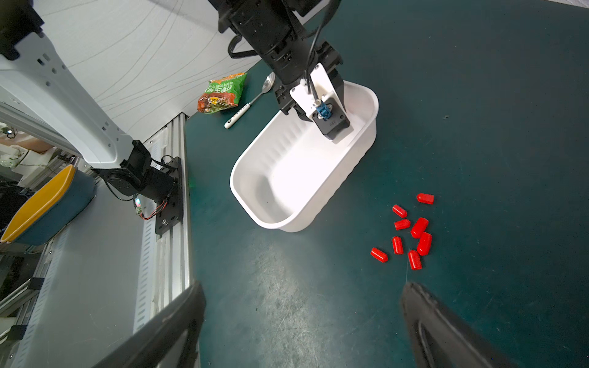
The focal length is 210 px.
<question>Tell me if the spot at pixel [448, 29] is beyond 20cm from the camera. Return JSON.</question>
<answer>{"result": true}</answer>
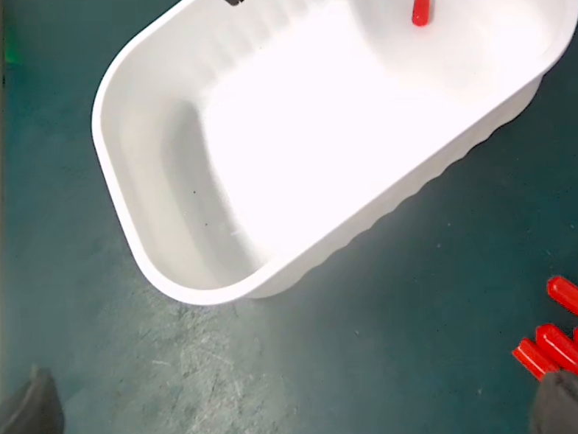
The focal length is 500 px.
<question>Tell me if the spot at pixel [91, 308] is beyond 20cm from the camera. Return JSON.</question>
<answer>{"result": true}</answer>
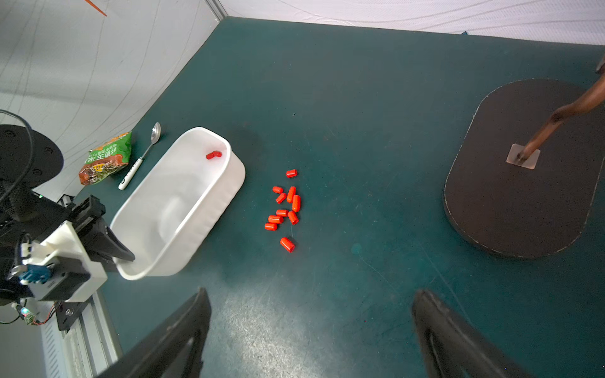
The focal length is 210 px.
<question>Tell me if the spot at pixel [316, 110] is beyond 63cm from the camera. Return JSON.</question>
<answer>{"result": false}</answer>
